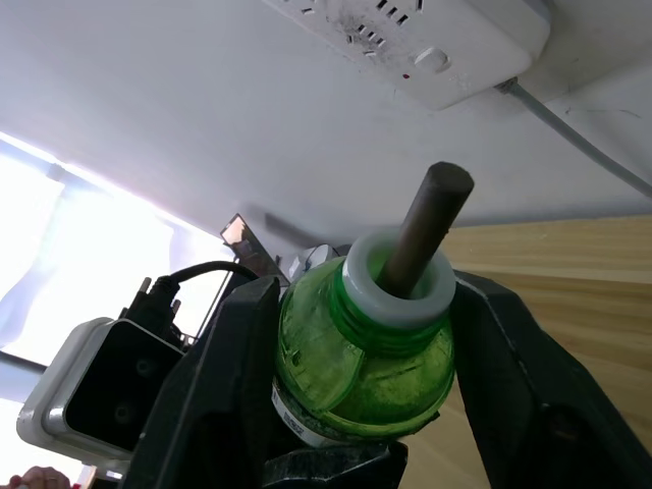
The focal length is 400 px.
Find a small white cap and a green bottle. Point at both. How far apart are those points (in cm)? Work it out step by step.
Small white cap: at (433, 292), depth ≈ 7.7 cm
Green bottle: at (365, 367), depth ≈ 8.0 cm
Offset in the image plane ≈ 2.0 cm
Depth offset = 8.0 - 7.7 = 0.3 cm
Distance = √(offset in the image plane² + depth offset²) = √(2.0² + 0.3²) = 2.0 cm
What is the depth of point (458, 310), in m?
0.09
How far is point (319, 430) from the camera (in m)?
0.08
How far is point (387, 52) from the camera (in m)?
0.21
